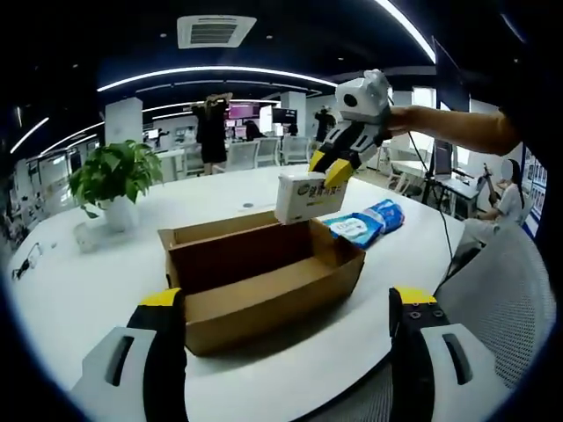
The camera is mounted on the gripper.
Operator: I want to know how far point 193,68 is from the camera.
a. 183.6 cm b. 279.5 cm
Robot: b
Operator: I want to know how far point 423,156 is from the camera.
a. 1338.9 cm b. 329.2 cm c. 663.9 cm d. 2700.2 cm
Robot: b
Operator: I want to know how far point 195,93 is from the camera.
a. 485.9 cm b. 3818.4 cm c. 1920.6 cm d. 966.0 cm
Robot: a
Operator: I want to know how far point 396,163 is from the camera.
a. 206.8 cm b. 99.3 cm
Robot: a
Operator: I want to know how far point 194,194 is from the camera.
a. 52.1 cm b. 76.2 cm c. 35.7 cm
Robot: b
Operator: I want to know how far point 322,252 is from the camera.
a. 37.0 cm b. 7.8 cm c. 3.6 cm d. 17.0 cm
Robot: a
